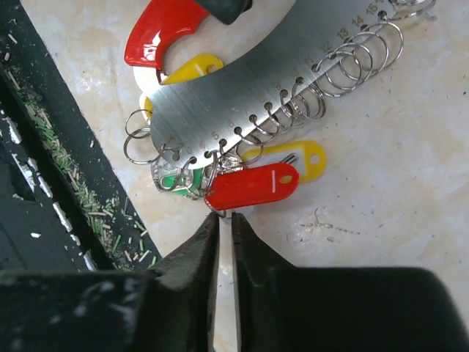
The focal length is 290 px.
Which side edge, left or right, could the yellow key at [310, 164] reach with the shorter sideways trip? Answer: right
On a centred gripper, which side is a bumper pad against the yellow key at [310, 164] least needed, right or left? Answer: left
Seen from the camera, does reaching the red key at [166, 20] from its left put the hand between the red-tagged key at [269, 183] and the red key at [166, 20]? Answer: no
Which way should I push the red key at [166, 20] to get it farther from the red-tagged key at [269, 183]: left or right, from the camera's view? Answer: left
